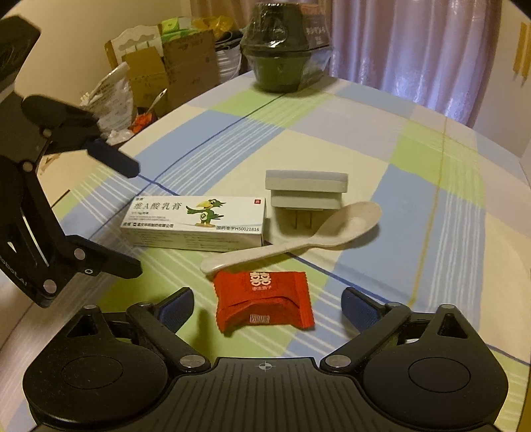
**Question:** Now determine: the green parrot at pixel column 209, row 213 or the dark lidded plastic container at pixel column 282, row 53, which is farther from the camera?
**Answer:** Of the green parrot at pixel column 209, row 213 and the dark lidded plastic container at pixel column 282, row 53, the one with the larger depth is the dark lidded plastic container.

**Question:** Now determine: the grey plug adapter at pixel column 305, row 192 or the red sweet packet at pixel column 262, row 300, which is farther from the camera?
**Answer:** Of the grey plug adapter at pixel column 305, row 192 and the red sweet packet at pixel column 262, row 300, the one with the larger depth is the grey plug adapter.

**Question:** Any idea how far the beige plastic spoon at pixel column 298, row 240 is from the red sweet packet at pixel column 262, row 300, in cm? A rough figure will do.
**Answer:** The distance from the beige plastic spoon at pixel column 298, row 240 to the red sweet packet at pixel column 262, row 300 is 7 cm.

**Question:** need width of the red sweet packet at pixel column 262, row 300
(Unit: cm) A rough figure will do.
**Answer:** The real-world width of the red sweet packet at pixel column 262, row 300 is close to 4 cm.

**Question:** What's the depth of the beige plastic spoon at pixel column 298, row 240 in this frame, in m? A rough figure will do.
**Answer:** Looking through the camera, the beige plastic spoon at pixel column 298, row 240 is about 0.20 m away.

